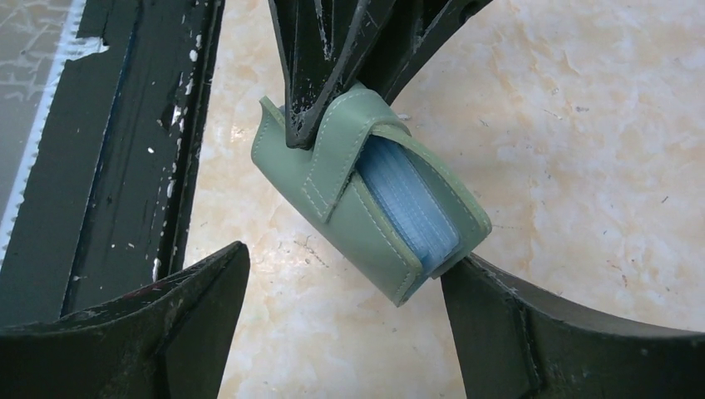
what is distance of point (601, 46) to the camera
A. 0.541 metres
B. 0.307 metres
B
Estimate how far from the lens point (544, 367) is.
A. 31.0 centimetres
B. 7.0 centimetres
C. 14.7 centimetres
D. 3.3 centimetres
B
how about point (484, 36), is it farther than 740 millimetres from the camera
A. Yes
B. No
B
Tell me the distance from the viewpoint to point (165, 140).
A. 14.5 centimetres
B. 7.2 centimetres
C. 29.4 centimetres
C
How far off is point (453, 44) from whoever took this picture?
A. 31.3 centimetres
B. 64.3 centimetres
A
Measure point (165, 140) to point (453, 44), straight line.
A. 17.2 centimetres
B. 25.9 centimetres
B
